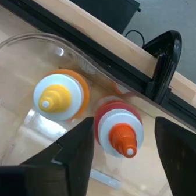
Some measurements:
- distance from camera to the yellow-tipped bottle located at (x=58, y=98): 0.10 m.
- depth reading for the surface at (x=189, y=143): 0.07 m.
- estimated depth of the black frame rail located at (x=101, y=55): 0.19 m.
